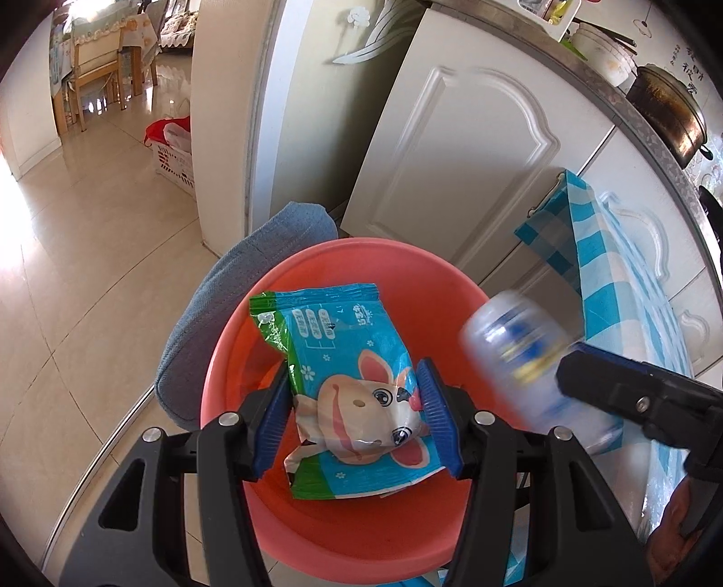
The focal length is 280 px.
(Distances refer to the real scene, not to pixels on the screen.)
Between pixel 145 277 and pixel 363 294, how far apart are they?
775mm

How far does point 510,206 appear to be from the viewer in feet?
1.594

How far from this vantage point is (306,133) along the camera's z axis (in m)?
0.479

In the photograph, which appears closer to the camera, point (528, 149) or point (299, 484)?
point (299, 484)

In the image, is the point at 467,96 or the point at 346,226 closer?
the point at 467,96

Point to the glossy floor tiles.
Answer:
[27, 235]

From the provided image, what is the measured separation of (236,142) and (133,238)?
0.618 meters

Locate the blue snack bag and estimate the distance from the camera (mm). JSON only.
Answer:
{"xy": [357, 398], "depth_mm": 105}

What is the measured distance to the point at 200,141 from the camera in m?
0.433

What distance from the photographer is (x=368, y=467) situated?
0.090 m

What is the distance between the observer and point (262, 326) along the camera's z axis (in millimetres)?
126

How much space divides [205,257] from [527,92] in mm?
873

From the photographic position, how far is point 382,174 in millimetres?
598

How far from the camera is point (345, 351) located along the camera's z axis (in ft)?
0.396

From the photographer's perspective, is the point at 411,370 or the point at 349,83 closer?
the point at 411,370

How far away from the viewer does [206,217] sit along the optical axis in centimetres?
61.4

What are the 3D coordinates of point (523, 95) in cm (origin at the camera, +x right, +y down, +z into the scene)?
(29.1, -35.0, 32.7)

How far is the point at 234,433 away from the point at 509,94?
0.569m

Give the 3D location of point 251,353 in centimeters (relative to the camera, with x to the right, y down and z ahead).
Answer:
(-5.4, 3.0, 13.3)
